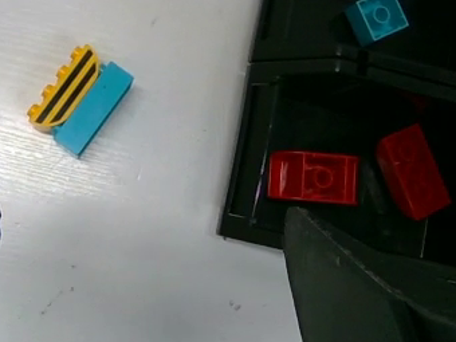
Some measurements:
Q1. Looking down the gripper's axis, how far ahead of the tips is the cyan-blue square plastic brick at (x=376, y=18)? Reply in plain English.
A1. Along the tool axis, the cyan-blue square plastic brick at (x=376, y=18) sits beyond the tool tip by 0.242 metres.

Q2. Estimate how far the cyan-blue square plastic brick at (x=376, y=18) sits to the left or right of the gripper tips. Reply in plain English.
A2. Relative to the jaws, the side-to-side position of the cyan-blue square plastic brick at (x=376, y=18) is 0.163 metres right.

